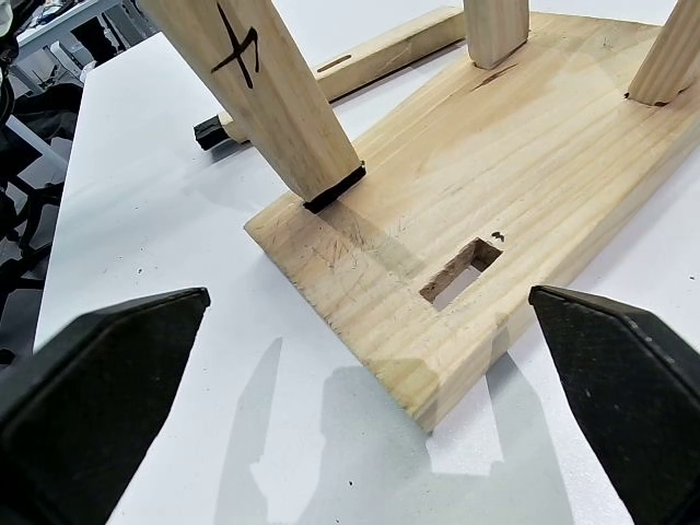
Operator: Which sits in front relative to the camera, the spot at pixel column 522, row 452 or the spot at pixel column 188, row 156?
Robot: The spot at pixel column 522, row 452
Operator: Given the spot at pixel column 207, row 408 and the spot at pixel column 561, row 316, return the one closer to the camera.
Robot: The spot at pixel column 561, row 316
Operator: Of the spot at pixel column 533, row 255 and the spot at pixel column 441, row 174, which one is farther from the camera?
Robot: The spot at pixel column 441, row 174
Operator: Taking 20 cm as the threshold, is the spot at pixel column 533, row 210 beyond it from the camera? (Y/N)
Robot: N
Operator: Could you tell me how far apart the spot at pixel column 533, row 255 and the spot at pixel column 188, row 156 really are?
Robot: Around 31.3 cm
